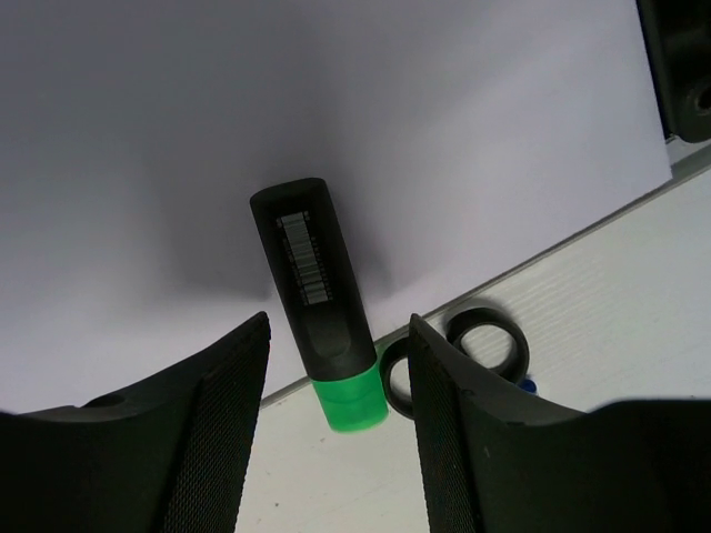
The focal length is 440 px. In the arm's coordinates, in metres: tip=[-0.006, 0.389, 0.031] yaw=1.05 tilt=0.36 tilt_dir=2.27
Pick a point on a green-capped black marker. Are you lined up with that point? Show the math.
Green-capped black marker: at (322, 312)
Going straight down, the gripper lands at: (337, 320)
Error right in the image: about -0.004 m
Error up in the image: about 0.003 m
Image right, in the arm's axes = (cos(yaw), sin(yaw)) = (cos(1.05), sin(1.05)) = (0.498, 0.867)
Image up, in the arm's axes = (-sin(yaw), cos(yaw)) = (-0.867, 0.498)
Move = error right * image right + error up * image up = -0.004 * (0.498, 0.867) + 0.003 * (-0.867, 0.498) = (-0.005, -0.002) m
New position = tip + move = (-0.006, 0.389) + (-0.005, -0.002) = (-0.011, 0.387) m
Distance to move = sqrt((-0.005)^2 + (-0.002)^2) = 0.005 m
Lined up (within 0.02 m)? 0.005 < 0.02, so yes
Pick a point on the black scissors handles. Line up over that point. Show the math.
Black scissors handles: at (484, 344)
Going straight down, the gripper lands at: (337, 320)
Error right in the image: about 0.064 m
Error up in the image: about -0.029 m
Image right, in the arm's axes = (cos(yaw), sin(yaw)) = (cos(1.05), sin(1.05)) = (0.498, 0.867)
Image up, in the arm's axes = (-sin(yaw), cos(yaw)) = (-0.867, 0.498)
Move = error right * image right + error up * image up = 0.064 * (0.498, 0.867) + (-0.029) * (-0.867, 0.498) = (0.057, 0.041) m
New position = tip + move = (-0.006, 0.389) + (0.057, 0.041) = (0.051, 0.430) m
Distance to move = sqrt(0.057^2 + 0.041^2) = 0.070 m
Lined up before moving (within 0.02 m)? 0.070 >= 0.02, so no
